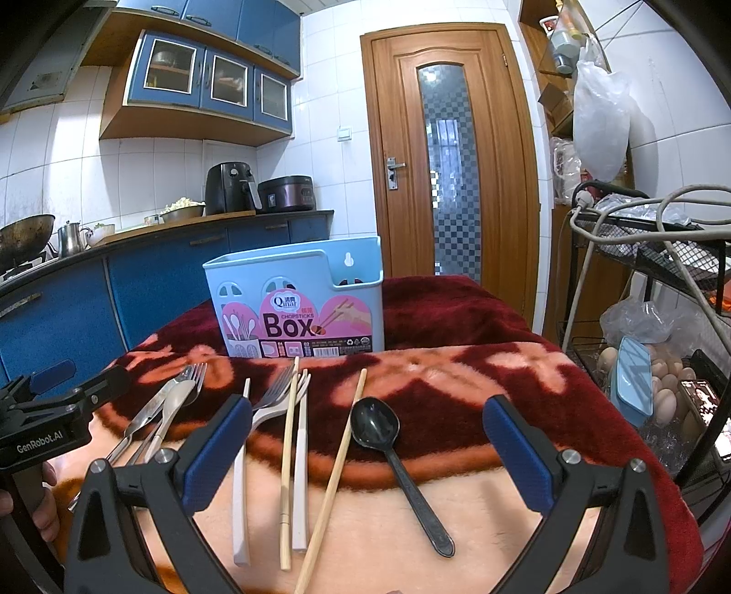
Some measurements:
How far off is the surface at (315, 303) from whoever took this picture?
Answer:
approximately 26.6 cm
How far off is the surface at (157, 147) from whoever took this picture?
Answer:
approximately 86.9 cm
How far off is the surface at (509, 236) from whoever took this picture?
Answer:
approximately 124.6 cm
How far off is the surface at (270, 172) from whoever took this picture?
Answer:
approximately 155.0 cm
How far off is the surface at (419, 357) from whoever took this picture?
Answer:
approximately 26.3 cm
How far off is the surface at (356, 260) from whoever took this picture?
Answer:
approximately 30.9 cm
